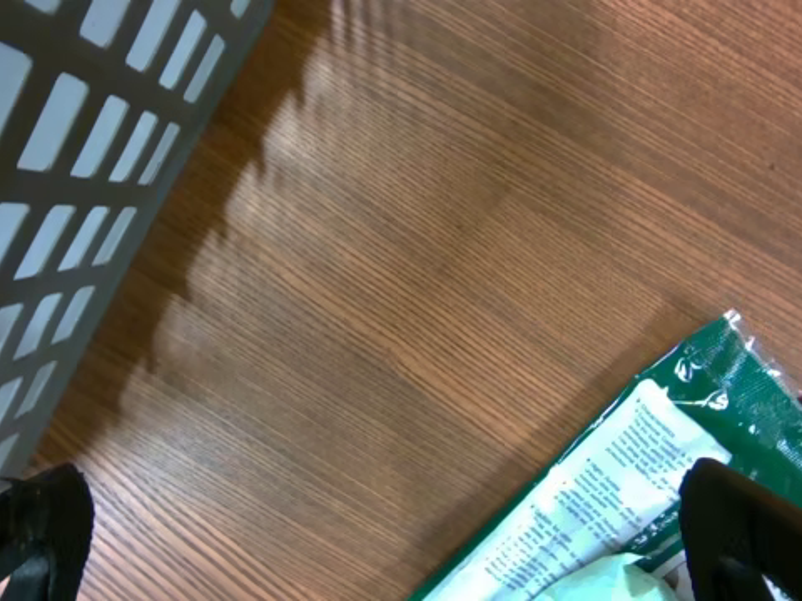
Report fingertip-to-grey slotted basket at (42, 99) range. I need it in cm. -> Roughly 13.4 cm
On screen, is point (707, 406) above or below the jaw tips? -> Above
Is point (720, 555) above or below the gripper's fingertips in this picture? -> Below
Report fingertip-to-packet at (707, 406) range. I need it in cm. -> Roughly 20.6 cm
